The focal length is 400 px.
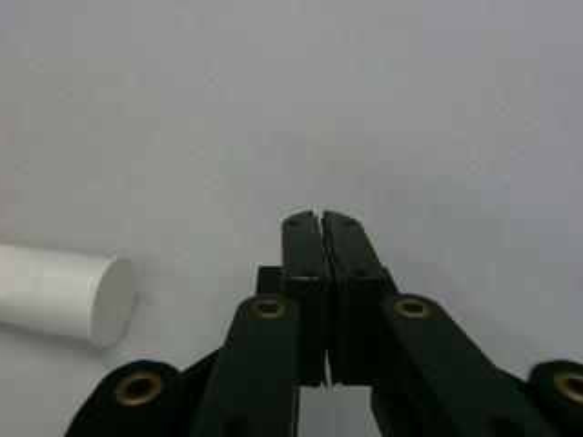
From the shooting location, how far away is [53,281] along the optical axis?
106 millimetres

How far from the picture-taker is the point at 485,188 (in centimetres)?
16.2

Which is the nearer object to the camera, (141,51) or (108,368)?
(108,368)

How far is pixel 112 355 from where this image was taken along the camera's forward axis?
11.9 centimetres

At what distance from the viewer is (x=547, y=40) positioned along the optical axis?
0.737ft

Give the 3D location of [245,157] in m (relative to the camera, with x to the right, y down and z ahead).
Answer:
(-0.020, -0.026, 0.166)

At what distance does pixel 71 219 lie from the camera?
0.474ft

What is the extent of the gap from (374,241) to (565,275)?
0.068 m

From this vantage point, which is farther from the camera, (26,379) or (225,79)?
(225,79)

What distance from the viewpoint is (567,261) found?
0.145 m

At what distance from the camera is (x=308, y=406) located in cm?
11.4

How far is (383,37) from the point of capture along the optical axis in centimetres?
21.9

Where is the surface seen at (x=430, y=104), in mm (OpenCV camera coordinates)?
(66, -54, 190)

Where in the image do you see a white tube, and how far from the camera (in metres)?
(15, 288), 0.107 metres

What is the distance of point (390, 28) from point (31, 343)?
0.226m

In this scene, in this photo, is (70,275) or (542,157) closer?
(70,275)

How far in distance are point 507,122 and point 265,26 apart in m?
0.136

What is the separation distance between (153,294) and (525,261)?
0.431ft
